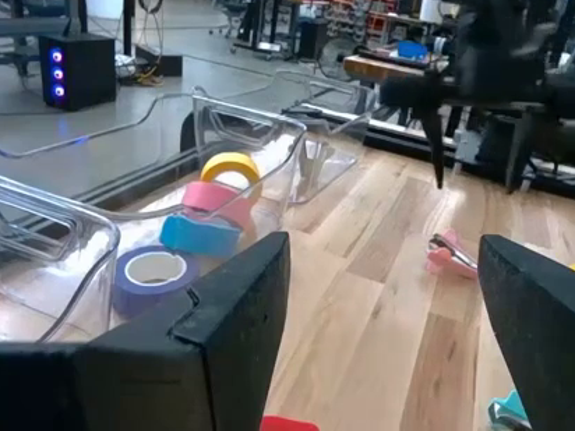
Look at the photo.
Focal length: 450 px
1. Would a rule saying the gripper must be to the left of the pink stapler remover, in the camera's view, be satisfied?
Yes
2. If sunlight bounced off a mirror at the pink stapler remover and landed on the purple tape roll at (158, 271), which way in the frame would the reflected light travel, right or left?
Left
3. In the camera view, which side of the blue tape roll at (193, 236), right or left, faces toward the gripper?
Right
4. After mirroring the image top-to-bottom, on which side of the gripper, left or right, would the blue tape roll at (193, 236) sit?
Left
